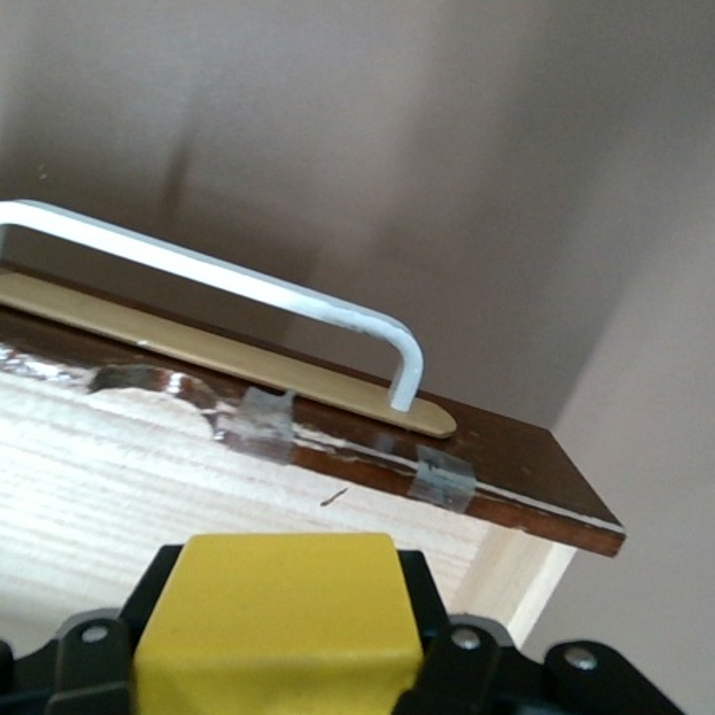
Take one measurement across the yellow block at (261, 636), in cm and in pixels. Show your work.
Real size ~ 4.9 cm
Opposite edges: (142, 636), (419, 636)
Size in the image = 419 - 142 = 277 px
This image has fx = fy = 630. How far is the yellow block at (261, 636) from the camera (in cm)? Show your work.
Distance from the camera = focal length * real size / size in the image = 630 * 4.9 / 277 = 11.1 cm
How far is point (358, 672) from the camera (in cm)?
10.4
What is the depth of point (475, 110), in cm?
32.6
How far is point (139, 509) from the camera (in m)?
0.286
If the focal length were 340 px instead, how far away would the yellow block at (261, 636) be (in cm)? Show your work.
Distance from the camera = focal length * real size / size in the image = 340 * 4.9 / 277 = 6.0 cm
